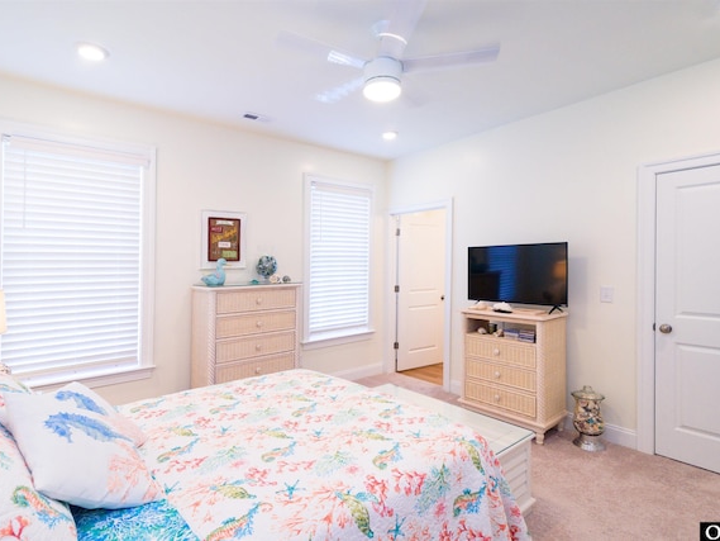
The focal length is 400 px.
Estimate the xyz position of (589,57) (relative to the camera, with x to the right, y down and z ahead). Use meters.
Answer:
(1.44, -1.34, 2.55)

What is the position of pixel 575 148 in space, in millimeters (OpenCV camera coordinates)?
(1765, -997, 3317)

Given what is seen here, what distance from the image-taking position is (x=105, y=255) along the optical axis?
3.20 meters

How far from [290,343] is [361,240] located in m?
1.63

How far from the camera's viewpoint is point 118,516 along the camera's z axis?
1.12 meters

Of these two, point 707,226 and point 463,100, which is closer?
point 707,226

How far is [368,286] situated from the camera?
4.93 metres

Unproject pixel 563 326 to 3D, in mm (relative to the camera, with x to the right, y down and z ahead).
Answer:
(1674, 458, 3321)

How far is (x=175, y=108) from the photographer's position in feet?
11.0

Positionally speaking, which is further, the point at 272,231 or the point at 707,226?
the point at 272,231

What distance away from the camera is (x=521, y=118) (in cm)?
362

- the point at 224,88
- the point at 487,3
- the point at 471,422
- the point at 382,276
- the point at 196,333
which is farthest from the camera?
the point at 382,276

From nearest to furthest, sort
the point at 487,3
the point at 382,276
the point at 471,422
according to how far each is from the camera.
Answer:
the point at 487,3, the point at 471,422, the point at 382,276

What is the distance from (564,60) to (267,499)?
9.54ft

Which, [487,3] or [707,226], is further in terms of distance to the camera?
[707,226]

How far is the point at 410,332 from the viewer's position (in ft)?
17.2

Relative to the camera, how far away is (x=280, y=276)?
4137mm

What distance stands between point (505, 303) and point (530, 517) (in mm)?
1725

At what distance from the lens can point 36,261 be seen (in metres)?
2.90

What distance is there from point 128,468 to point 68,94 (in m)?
3.02

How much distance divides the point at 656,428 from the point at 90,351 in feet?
14.0

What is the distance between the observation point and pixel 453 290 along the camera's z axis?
425 cm

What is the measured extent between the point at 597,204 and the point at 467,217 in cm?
122
